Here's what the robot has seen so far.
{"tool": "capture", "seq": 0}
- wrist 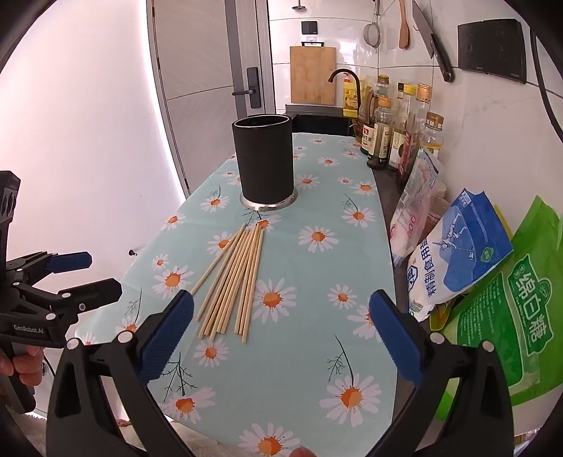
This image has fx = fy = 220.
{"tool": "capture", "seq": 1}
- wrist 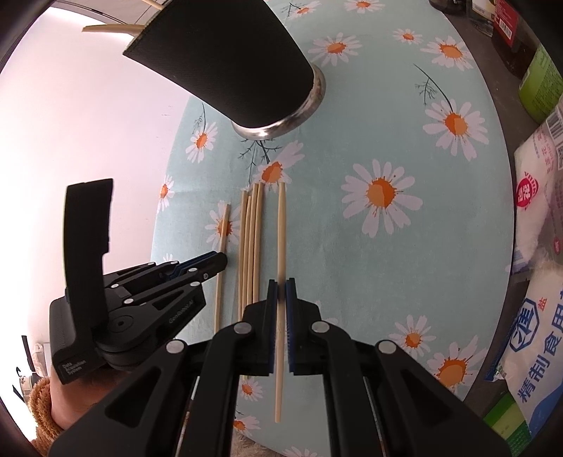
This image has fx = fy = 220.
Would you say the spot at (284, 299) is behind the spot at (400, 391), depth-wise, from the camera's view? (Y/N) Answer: Y
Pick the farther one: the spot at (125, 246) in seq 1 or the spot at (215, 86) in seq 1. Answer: The spot at (125, 246) in seq 1 lies farther out.
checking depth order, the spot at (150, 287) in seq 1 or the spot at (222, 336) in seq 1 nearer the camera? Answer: Pretty sure it's the spot at (222, 336) in seq 1.
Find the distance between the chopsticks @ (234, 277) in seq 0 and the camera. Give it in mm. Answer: Estimated at 293 millimeters.
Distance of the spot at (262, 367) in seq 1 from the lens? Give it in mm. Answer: Roughly 67 millimeters from the viewpoint.
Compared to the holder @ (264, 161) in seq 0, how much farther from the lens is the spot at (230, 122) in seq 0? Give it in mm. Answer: 955 millimeters, approximately.
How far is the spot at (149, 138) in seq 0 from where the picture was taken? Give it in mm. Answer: Maybe 1329 millimeters.
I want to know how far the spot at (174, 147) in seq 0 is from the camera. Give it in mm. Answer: Around 1522 millimeters.
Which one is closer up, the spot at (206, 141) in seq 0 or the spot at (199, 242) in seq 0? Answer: The spot at (199, 242) in seq 0.
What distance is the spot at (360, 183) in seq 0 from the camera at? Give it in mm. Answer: It's roughly 466 millimeters from the lens.
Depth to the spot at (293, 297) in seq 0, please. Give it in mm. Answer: Around 269 millimeters.
